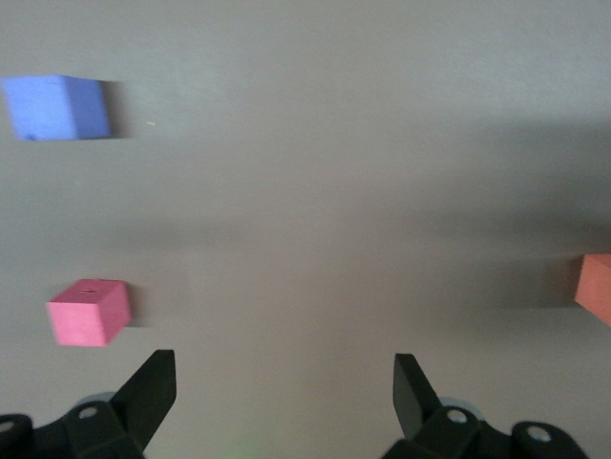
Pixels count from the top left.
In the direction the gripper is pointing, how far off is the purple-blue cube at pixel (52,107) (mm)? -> 204 mm
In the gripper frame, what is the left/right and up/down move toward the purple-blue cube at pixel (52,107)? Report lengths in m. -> 0.238 m left; 0.166 m up
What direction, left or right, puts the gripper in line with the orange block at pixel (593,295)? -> Right
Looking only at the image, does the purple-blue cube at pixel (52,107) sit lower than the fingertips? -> No
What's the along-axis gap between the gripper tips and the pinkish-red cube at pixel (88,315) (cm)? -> 26.0 cm
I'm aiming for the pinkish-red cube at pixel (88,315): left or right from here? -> Left
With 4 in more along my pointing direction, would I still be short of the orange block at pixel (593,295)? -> Yes
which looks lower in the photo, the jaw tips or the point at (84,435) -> The point at (84,435)
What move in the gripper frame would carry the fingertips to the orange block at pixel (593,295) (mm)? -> 334 mm right; 31 mm down; 251 mm forward
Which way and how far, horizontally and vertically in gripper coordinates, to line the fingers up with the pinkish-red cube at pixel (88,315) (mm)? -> 247 mm left; 56 mm down
